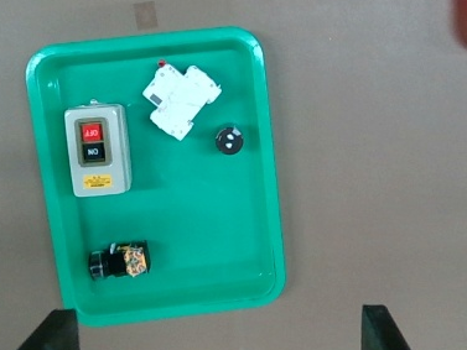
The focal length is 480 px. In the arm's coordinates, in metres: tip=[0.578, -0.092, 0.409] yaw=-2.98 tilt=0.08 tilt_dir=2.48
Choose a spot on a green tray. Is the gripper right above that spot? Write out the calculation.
Green tray: pixel (203, 204)
Where the gripper would land: (226, 144)
Offset right in the image ~ -0.030 m
Offset up in the image ~ -0.082 m
Image right, in the arm's axes = (cos(yaw), sin(yaw)) = (cos(-2.98), sin(-2.98)) = (-0.987, -0.161)
Image up, in the arm's axes = (-sin(yaw), cos(yaw)) = (0.161, -0.987)
Move = offset right * image right + offset up * image up = -0.030 * (-0.987, -0.161) + (-0.082) * (0.161, -0.987) = (0.016, 0.086) m
Target = tip + move = (0.578, -0.092) + (0.016, 0.086) = (0.594, -0.006) m
Distance to move = sqrt(0.016**2 + 0.086**2) = 0.087 m
Lined up (within 0.02 m)? 0.087 >= 0.02, so no
